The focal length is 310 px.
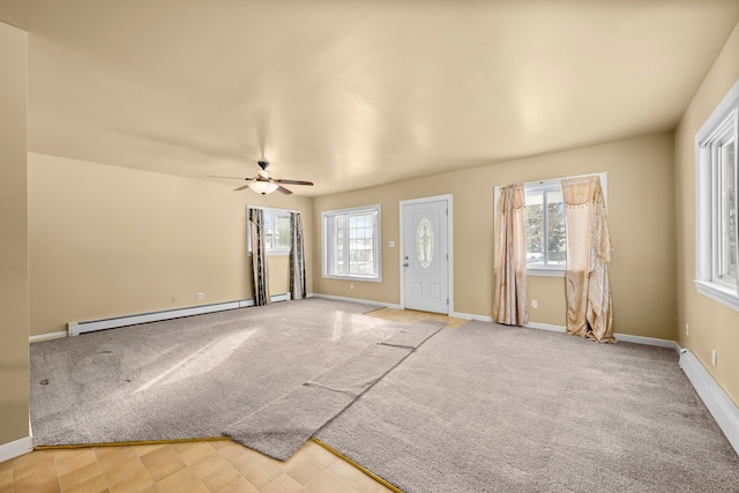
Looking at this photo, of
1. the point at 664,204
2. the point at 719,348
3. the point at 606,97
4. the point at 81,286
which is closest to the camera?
the point at 719,348

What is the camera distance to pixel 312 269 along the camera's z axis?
25.5 ft

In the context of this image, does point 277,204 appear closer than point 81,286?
No

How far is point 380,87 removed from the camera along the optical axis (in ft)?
8.31

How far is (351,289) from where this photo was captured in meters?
7.00

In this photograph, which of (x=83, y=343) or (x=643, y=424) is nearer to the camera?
(x=643, y=424)

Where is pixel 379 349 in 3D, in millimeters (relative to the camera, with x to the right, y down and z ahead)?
(118, 1231, 3666)

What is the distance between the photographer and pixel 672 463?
1710mm

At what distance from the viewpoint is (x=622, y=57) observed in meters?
2.17

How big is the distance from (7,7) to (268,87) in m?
1.44

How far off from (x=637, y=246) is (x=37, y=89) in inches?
248

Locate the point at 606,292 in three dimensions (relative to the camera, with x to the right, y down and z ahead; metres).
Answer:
(2.99, 0.58, 3.85)

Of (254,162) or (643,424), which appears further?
(254,162)

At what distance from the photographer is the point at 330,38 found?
76.5 inches

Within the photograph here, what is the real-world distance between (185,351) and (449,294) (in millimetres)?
4033

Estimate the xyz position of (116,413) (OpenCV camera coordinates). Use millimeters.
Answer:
(-1898, 1254, 2291)

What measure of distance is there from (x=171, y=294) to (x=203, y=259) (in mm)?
816

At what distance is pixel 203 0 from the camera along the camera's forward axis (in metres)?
1.64

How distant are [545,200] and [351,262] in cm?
424

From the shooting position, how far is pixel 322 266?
24.8 ft

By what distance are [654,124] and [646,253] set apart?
1.49m

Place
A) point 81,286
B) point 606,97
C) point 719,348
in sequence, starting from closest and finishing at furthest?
point 719,348 → point 606,97 → point 81,286

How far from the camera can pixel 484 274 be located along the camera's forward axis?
5.00 meters
